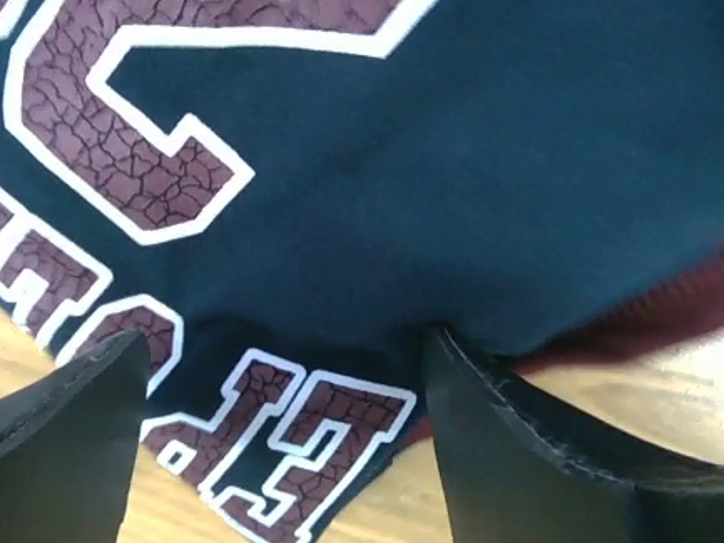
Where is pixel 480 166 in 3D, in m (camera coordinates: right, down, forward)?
(0.022, -0.020, 0.128)

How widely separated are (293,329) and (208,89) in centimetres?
5.8

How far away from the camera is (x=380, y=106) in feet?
0.416

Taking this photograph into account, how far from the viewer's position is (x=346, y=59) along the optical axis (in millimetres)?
123

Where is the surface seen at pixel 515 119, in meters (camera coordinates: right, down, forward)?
(0.028, -0.028, 0.123)

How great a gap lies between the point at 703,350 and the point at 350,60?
0.100 m

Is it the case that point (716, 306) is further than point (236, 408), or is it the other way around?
point (236, 408)

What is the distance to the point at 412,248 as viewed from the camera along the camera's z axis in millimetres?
139

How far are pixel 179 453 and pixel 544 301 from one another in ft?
0.336

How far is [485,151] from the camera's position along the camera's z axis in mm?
127

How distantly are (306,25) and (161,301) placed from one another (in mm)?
78

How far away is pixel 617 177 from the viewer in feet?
0.408

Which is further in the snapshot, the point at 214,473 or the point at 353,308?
the point at 214,473

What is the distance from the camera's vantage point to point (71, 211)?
157 millimetres

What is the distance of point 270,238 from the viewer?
14.6cm

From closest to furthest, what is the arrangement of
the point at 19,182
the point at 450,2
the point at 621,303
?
the point at 450,2 → the point at 621,303 → the point at 19,182

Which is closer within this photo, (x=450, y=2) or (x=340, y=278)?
(x=450, y=2)

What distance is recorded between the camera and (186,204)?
147mm

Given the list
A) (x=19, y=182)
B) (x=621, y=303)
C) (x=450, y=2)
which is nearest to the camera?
(x=450, y=2)

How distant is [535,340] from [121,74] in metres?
0.107

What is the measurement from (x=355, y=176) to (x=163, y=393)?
80mm

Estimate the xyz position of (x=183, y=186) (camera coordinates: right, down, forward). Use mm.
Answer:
(-40, -19, 145)

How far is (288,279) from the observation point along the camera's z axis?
0.493 feet
